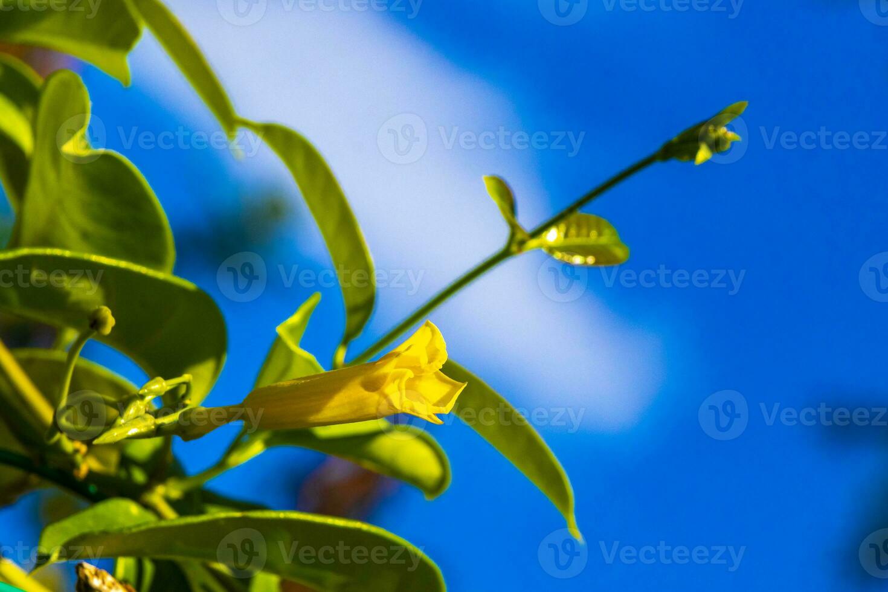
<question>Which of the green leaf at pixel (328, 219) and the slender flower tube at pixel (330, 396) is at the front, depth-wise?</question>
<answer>the slender flower tube</answer>
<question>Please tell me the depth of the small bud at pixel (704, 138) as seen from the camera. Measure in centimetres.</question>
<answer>20.3 centimetres from the camera.</answer>
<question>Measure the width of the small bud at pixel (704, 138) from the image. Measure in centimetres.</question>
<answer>About 0.6 centimetres across.</answer>
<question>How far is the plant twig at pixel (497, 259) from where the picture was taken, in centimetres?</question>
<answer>20.7 centimetres.</answer>
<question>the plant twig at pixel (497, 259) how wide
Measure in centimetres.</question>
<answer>I'd put it at 0.2 centimetres.</answer>
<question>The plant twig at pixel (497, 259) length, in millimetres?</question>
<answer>Roughly 65 millimetres.</answer>
